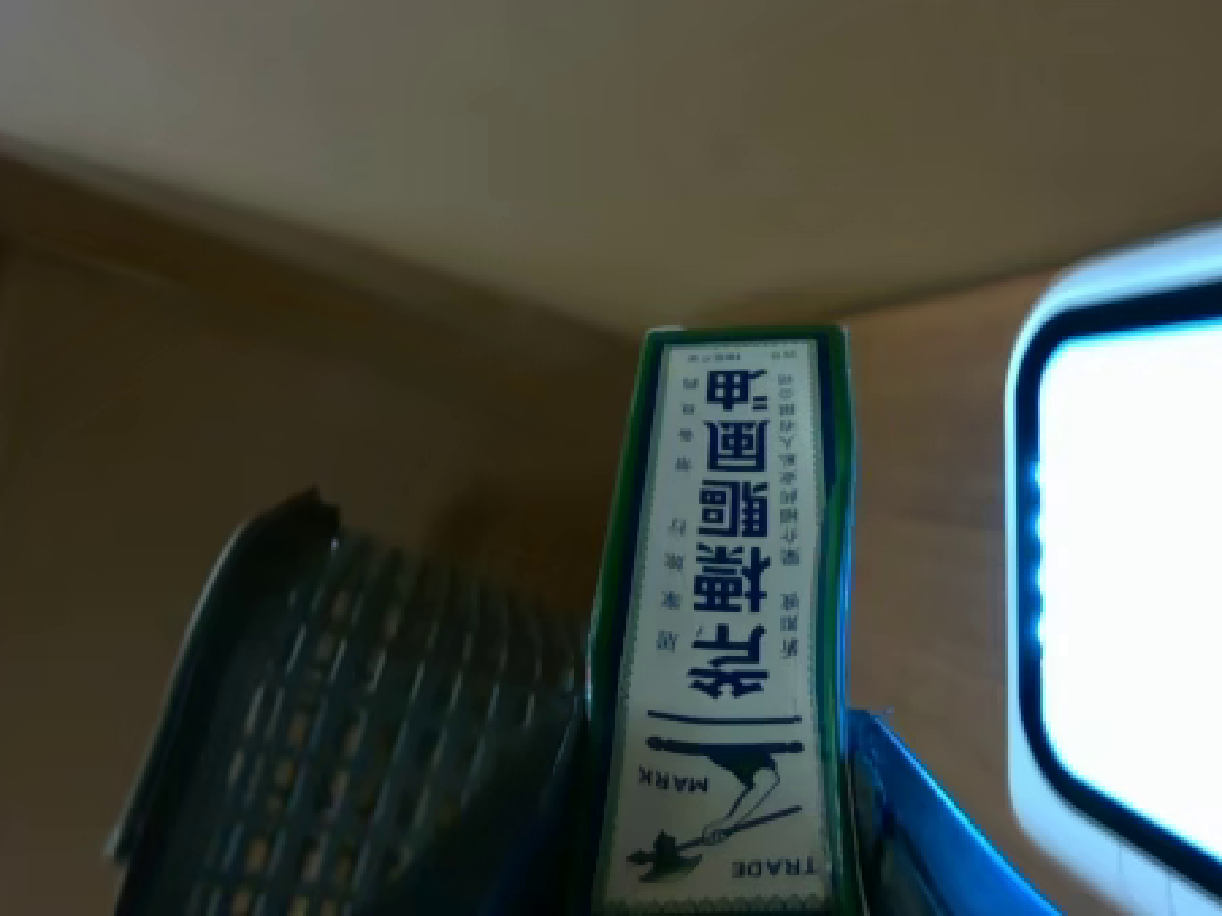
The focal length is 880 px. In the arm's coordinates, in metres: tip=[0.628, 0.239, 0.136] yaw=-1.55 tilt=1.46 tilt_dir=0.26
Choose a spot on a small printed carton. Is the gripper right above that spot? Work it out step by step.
Small printed carton: at (722, 646)
Where the gripper would land: (1201, 874)
Offset right in the image ≈ 0.015 m, ignoring height (the point only appears left of the landing spot because of the viewpoint)
Offset up in the image ≈ 0.002 m
Image right, in the arm's axes = (cos(yaw), sin(yaw)) = (cos(-1.55), sin(-1.55)) = (0.021, -1.000)
Image up, in the arm's axes = (-sin(yaw), cos(yaw)) = (1.000, 0.021)
Move = offset right × image right + offset up × image up = 0.015 × (0.021, -1.000) + 0.002 × (1.000, 0.021) = (0.002, -0.015) m
New position = tip + move = (0.628, 0.239) + (0.002, -0.015) = (0.630, 0.224) m
Length of the move = √(0.002² + (-0.015)²) = 0.015 m
Lined up (within 0.02 m)? 0.015 < 0.02, so yes
